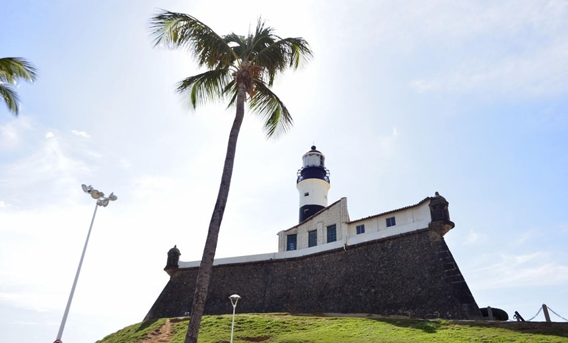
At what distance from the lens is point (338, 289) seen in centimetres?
2622

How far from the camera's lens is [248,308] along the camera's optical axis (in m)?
28.7

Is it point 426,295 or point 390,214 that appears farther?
point 390,214

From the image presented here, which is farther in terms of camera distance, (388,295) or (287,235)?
(287,235)

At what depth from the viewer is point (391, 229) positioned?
26.3 metres

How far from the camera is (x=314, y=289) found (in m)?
27.4

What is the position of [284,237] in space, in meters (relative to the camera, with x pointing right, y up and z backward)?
(0.09, -5.70, -33.06)

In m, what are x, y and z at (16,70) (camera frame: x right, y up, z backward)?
(-11.39, 4.28, -16.38)

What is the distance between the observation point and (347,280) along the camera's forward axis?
86.2 ft

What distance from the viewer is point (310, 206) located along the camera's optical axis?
37156 millimetres

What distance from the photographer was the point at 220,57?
14094 millimetres

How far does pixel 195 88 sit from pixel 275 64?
10.5 feet

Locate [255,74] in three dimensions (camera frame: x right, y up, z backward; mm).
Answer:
(-1052, 3625, -14430)

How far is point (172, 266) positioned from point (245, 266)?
7069 millimetres

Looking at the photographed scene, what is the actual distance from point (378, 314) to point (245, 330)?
7.98m

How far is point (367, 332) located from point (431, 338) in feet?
9.19

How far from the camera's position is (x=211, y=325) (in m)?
22.3

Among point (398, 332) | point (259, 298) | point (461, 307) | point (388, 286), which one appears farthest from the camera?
point (259, 298)

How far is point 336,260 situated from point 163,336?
1250 cm

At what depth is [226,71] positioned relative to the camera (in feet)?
48.4

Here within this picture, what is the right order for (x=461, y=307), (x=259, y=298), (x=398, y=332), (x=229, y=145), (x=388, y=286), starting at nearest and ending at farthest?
(x=229, y=145) < (x=398, y=332) < (x=461, y=307) < (x=388, y=286) < (x=259, y=298)

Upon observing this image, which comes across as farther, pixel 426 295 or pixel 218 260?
pixel 218 260

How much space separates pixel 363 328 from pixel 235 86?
495 inches
